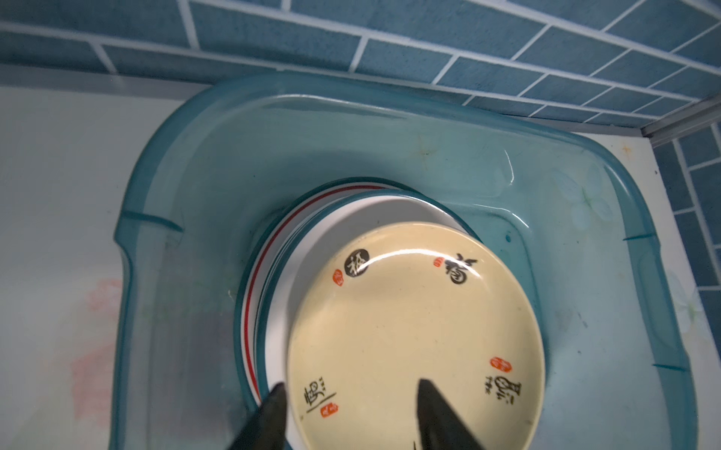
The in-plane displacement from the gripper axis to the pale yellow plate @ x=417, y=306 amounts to 0.042m to the right and 0.024m down.
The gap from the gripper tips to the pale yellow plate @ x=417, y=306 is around 0.084m.
